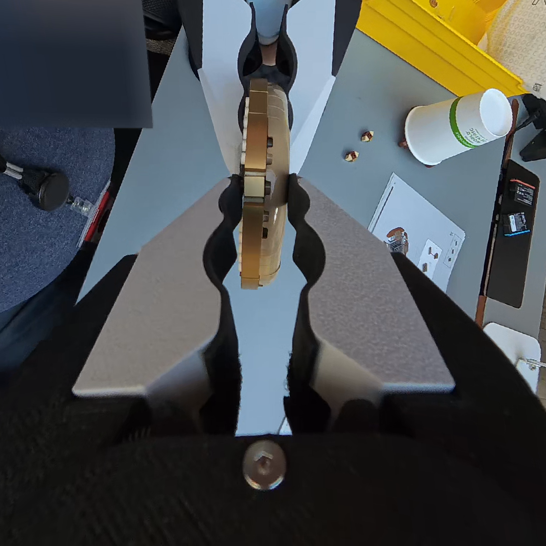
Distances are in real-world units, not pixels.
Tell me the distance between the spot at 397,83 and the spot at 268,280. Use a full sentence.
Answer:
Taking depth into account, the spot at 397,83 and the spot at 268,280 are 0.494 m apart.
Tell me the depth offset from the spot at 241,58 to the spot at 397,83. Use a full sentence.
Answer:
The range offset of the spot at 397,83 beyond the spot at 241,58 is 0.343 m.
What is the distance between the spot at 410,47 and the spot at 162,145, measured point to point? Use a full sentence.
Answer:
Measured in 3D, the distance from the spot at 410,47 to the spot at 162,145 is 0.384 m.
